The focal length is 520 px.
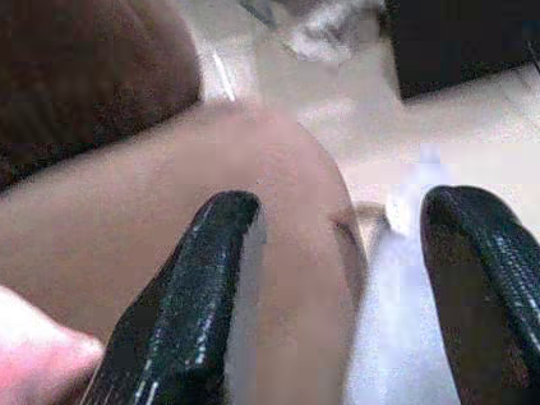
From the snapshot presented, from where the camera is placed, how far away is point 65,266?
469mm

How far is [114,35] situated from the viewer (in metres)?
0.621

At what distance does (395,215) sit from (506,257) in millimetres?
367

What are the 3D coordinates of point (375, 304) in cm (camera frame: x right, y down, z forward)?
(7.6, 7.2, 37.4)

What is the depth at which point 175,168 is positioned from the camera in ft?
1.803

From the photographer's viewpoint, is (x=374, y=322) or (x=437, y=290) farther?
(x=374, y=322)

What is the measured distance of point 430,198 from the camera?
0.095m

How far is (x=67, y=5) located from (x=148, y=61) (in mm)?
109

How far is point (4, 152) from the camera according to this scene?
66.2cm

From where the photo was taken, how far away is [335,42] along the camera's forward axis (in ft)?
4.956

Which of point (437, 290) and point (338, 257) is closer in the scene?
point (437, 290)

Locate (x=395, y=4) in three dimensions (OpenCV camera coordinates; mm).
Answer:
(260, -412, 1045)

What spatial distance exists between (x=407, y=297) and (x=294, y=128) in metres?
0.290

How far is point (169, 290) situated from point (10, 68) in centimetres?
64.7

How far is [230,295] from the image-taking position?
0.068 m

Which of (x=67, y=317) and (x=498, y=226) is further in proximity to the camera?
(x=67, y=317)

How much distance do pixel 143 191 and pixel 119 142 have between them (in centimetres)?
17.9

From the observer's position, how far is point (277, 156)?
21.03 inches

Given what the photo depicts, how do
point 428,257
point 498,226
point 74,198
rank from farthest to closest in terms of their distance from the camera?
point 74,198 > point 428,257 > point 498,226

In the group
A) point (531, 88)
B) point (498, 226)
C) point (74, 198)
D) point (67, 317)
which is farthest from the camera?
point (531, 88)

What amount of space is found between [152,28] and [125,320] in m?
0.623

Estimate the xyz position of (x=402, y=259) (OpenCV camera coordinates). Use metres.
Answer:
(0.099, 0.043, 0.387)

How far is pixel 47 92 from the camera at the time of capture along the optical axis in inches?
25.20
